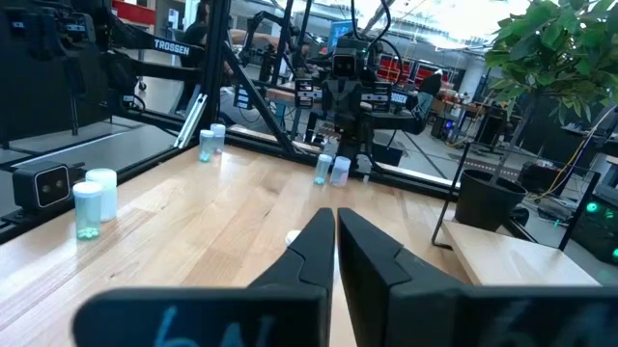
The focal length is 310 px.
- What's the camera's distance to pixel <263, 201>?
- 0.538 meters.
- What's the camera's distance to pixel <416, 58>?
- 4.173 meters.
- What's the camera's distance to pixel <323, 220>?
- 0.095 meters.
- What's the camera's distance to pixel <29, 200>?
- 0.359 meters.
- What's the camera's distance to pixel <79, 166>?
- 0.426 meters.
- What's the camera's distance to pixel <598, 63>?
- 0.459 meters.
